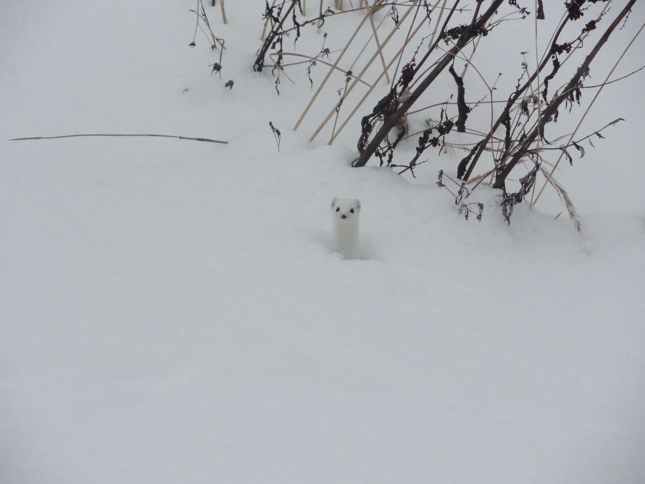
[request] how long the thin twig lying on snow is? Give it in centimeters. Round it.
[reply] 30 cm
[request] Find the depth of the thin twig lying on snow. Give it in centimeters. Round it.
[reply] 72 cm
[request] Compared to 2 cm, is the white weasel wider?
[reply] yes
